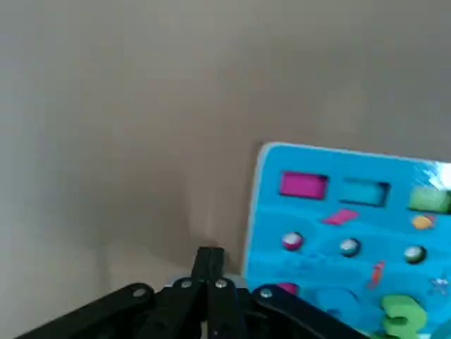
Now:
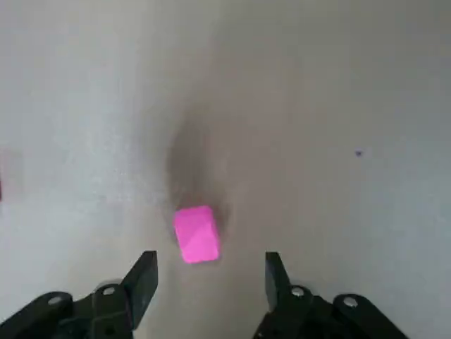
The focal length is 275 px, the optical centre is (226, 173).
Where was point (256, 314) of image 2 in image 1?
out of view
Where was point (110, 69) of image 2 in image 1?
out of view
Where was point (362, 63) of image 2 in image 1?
out of view
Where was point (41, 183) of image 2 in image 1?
out of view
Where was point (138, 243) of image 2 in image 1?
out of view
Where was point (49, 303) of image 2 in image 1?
on the gripper
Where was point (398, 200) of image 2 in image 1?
out of view
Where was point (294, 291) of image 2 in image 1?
on the gripper
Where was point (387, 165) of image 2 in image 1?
out of view
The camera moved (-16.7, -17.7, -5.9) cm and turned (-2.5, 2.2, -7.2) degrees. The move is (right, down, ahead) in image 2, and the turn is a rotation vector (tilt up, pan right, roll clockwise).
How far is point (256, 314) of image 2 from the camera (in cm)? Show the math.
Same point in image 1: out of view, so can't triangulate
Depth by eye ≈ 19.8 cm
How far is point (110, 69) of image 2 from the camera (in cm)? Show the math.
Same point in image 1: out of view, so can't triangulate
Depth by eye ≈ 15.5 cm
